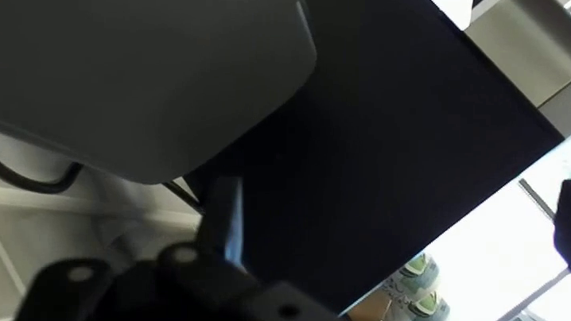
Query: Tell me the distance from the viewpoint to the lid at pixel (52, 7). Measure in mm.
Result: 157 millimetres
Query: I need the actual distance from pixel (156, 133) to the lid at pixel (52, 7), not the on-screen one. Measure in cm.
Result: 10.8 centimetres
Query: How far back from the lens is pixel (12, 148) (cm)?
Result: 47.2 centimetres
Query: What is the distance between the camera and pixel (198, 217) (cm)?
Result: 81.6 centimetres
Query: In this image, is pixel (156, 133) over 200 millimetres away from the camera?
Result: yes
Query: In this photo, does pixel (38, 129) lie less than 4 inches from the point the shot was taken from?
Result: no
